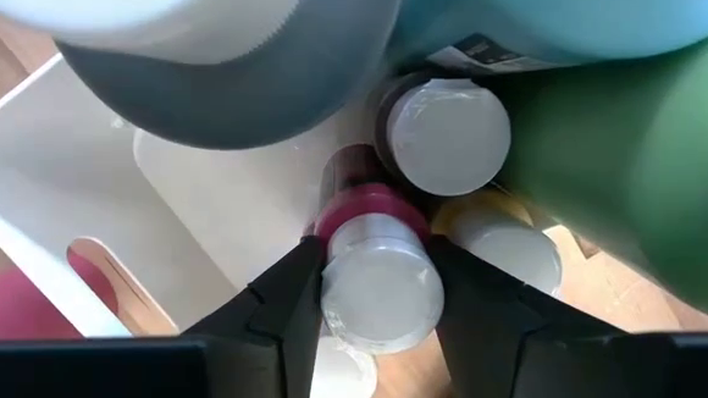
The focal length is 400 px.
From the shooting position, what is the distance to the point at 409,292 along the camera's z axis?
0.275 feet

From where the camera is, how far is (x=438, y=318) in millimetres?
88

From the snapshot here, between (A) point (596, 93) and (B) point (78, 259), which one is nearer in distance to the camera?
(A) point (596, 93)

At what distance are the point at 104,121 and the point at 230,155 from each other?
0.054 meters

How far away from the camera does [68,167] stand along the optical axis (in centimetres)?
15.0

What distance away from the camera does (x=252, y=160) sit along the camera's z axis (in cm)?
19.3

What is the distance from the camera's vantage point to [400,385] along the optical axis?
23.0cm

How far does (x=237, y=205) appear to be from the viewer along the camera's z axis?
0.652ft

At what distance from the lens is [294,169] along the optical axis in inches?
7.64

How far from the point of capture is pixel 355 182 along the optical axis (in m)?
0.115

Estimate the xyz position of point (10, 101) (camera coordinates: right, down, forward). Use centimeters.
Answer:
(-9.7, -2.7, 10.9)

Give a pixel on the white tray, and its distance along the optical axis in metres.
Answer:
[29,173], 0.132 metres

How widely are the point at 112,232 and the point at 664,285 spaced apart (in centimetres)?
17.4

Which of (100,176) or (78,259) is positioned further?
(78,259)

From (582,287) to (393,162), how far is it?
17.1 centimetres

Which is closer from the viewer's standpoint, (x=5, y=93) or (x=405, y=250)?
(x=405, y=250)

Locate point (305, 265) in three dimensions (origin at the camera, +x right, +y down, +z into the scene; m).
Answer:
(-0.010, 0.014, 0.085)

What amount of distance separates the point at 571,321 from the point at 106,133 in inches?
7.18
